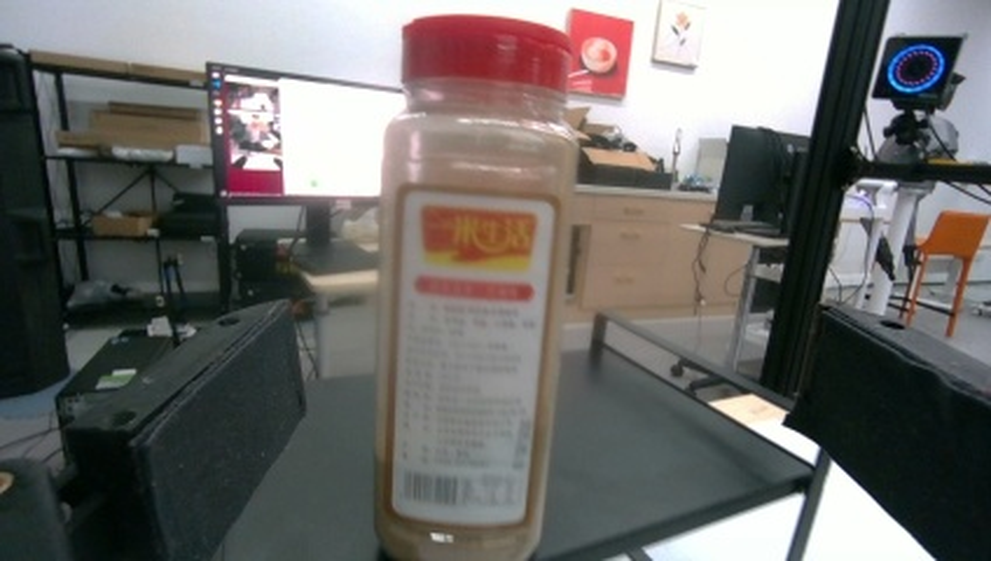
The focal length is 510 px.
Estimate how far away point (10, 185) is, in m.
1.701
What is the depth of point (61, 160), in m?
2.439
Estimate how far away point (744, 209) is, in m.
2.015
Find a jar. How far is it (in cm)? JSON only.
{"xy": [480, 162], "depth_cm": 16.9}
